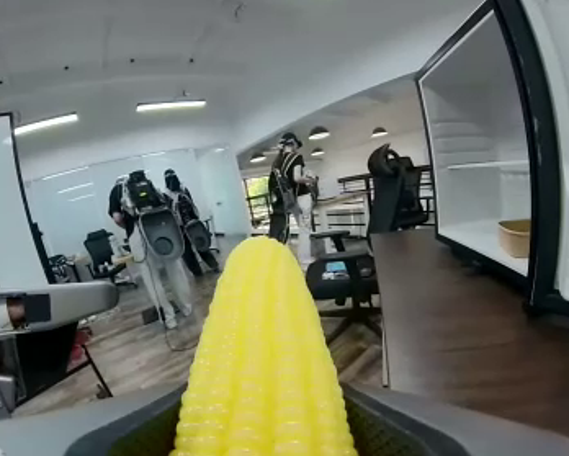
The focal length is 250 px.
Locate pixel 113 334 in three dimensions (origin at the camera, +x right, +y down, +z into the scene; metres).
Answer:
(-1.839, 1.114, 2.145)

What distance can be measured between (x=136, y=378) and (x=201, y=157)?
4.894 metres

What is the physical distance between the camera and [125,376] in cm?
141.8

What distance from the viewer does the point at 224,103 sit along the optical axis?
5.284 m

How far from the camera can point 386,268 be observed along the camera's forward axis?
60.4 centimetres

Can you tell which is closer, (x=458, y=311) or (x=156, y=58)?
(x=458, y=311)

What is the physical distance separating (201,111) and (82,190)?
2.903m

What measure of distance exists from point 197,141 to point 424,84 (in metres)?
5.178

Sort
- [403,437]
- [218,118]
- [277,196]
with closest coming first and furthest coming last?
[403,437] < [277,196] < [218,118]

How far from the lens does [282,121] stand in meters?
4.545

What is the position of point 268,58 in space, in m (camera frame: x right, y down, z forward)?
(-0.242, -3.085, 4.058)

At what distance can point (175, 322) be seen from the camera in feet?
7.216

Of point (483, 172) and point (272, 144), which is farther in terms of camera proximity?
point (272, 144)

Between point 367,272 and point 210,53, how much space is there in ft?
14.164

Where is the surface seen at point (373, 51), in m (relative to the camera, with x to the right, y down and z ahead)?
(1.213, -2.398, 2.936)

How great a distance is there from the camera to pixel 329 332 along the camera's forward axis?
1608mm

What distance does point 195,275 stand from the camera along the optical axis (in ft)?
12.384

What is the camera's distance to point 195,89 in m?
4.351

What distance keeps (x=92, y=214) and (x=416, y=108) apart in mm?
6040

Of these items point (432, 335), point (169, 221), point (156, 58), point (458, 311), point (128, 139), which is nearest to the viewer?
point (432, 335)

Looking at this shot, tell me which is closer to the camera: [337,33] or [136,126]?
[337,33]

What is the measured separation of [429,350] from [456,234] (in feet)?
1.459

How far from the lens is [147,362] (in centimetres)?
160.5
